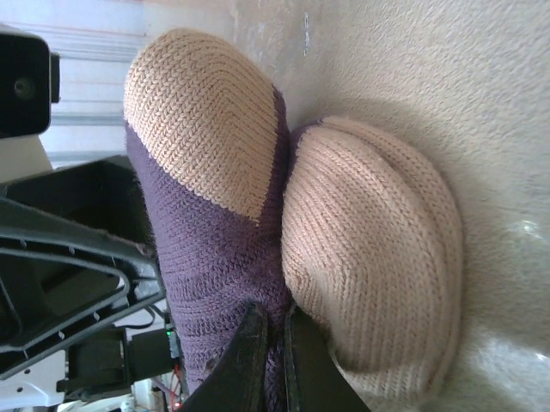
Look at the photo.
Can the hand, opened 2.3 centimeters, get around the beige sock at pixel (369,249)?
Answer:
nope
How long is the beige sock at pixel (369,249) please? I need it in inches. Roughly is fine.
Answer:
roughly 2 inches
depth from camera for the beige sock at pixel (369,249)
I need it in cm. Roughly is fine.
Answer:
roughly 7 centimeters
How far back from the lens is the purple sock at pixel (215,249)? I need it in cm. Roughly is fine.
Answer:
roughly 8 centimeters
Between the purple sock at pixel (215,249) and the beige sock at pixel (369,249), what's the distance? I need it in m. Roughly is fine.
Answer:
roughly 0.04 meters
